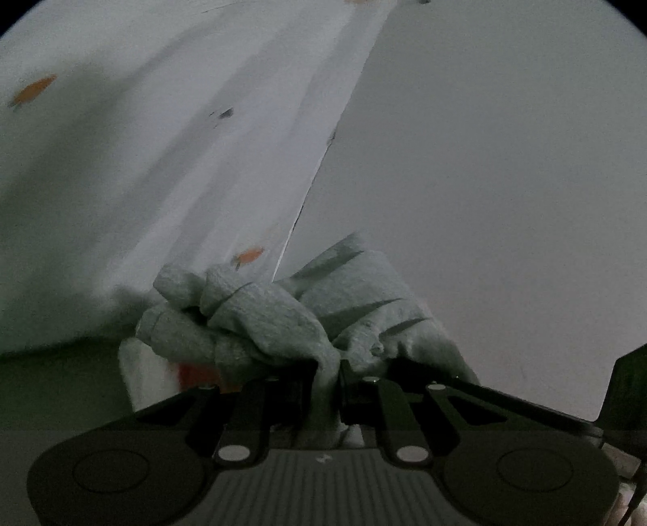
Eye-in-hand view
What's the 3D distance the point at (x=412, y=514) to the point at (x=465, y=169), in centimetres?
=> Roughly 52.8 cm.
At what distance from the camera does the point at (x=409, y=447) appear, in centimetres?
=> That's 6.1 cm.
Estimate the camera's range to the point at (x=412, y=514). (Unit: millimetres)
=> 42 mm or so.
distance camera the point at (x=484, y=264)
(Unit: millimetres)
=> 467 mm or so.
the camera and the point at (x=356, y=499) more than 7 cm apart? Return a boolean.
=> false
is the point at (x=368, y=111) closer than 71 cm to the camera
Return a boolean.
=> true
